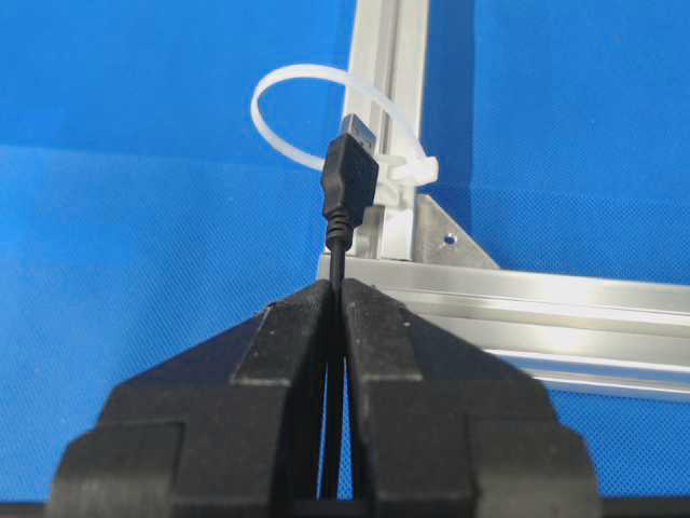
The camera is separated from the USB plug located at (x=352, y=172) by 17.3 cm.
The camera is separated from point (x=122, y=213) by 27.0 cm.
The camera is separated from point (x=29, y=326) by 24.8 cm.
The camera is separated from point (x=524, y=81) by 30.0 cm.
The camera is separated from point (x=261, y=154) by 28.3 cm.
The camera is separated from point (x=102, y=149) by 28.6 cm.
